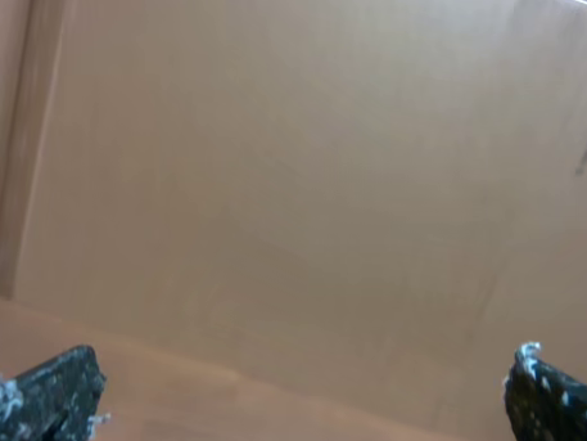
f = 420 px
1. Can you tell how far pixel (152, 66) is from the camera? A rough figure will do.
27 in
2. Can you estimate how far pixel (152, 66) is from pixel (244, 50)? A rough figure will do.
6 in
3. Can you tell how far pixel (319, 419) is from the camera? A rough figure will do.
27 in
